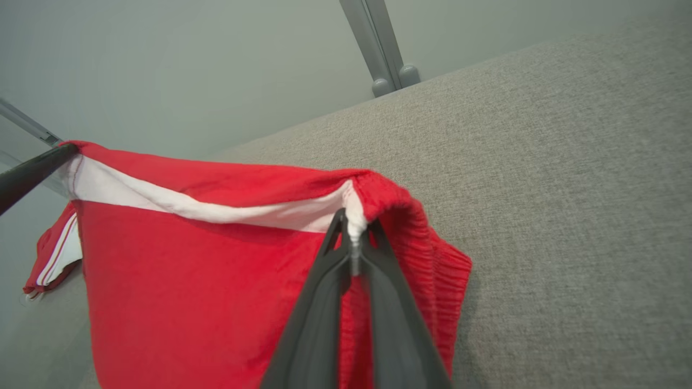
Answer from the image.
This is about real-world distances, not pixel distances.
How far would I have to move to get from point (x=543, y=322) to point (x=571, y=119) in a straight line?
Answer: 13.0 centimetres.
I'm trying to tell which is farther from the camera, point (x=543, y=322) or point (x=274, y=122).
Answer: Point (x=274, y=122).
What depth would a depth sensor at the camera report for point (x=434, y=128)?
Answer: 21.2 centimetres.
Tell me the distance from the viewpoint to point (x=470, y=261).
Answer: 13.2 centimetres.
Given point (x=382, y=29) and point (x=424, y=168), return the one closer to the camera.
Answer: Point (x=424, y=168).
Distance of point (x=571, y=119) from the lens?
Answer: 16.5 centimetres.
